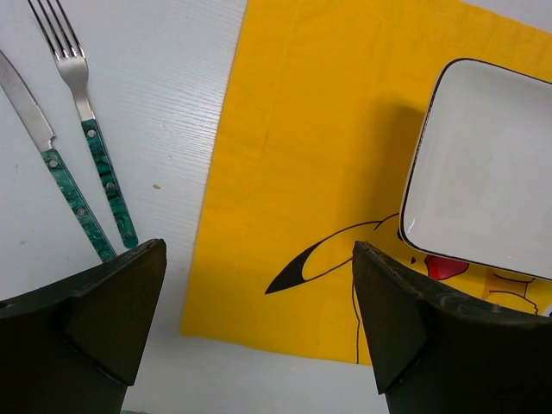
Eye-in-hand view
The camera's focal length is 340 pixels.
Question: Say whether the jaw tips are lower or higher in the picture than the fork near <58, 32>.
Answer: In the picture, the jaw tips appear lower than the fork near <58, 32>.

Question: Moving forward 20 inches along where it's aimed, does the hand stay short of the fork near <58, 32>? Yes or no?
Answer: No.

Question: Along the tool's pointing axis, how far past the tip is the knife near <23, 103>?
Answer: 16.5 centimeters forward.

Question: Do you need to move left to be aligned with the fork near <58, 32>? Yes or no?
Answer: Yes.

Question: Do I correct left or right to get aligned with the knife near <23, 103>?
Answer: From what I can see, left.

